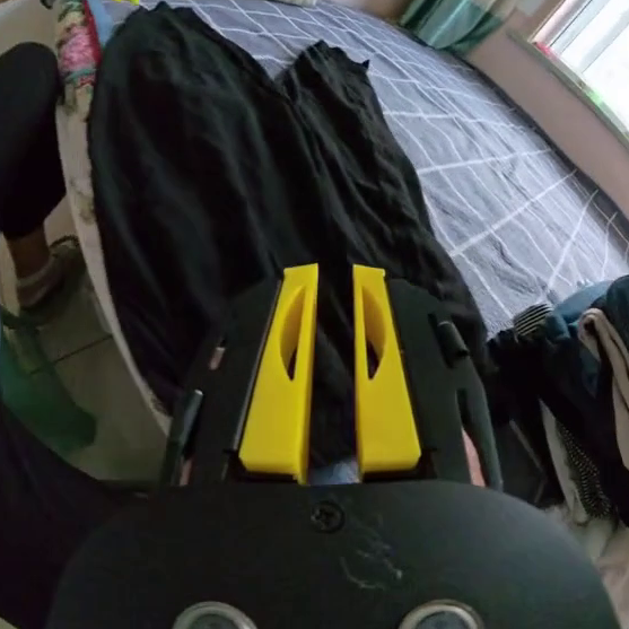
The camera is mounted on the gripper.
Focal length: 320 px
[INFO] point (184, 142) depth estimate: 0.326 m
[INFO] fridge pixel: not found
